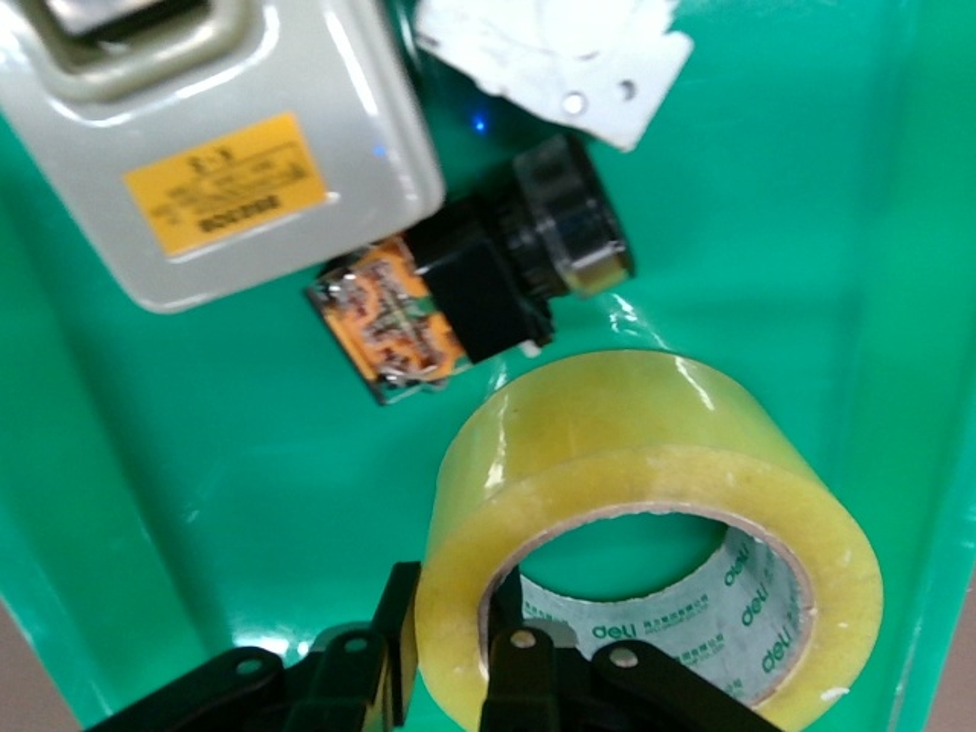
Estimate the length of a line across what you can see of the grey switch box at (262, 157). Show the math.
Real size ~ 6.2 cm
Opposite edges: (32, 157), (435, 157)
Apparent size = 435 - 32 = 403 px
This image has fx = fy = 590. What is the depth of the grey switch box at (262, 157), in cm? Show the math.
Depth = focal length * real size / apparent size = 590 * 6.2 / 403 = 9.1 cm
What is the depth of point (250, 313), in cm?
15.4
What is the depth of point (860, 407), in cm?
16.5
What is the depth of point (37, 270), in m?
0.146
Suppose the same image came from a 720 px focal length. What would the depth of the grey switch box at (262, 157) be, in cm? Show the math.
Depth = focal length * real size / apparent size = 720 * 6.2 / 403 = 11.1 cm
